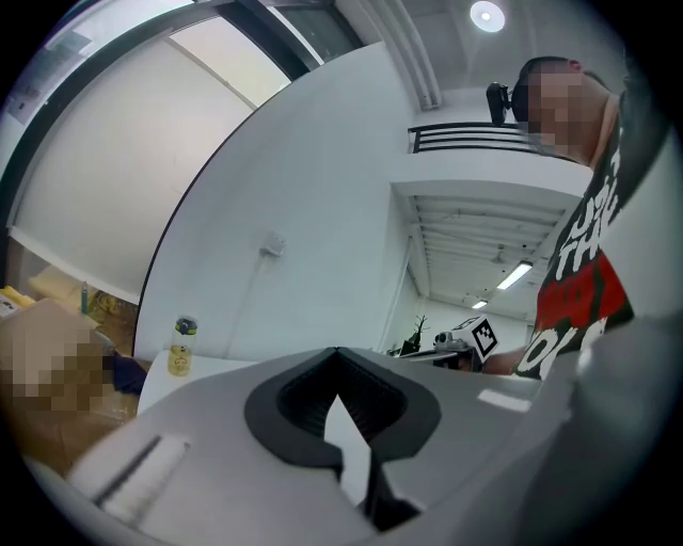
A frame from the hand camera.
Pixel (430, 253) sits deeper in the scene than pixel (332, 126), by 2.24 metres.
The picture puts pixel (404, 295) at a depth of 3.53 metres.
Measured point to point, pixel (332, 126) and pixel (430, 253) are 2.97 metres apart.
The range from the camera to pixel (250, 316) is 0.61 metres.
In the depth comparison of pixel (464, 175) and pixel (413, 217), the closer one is pixel (464, 175).
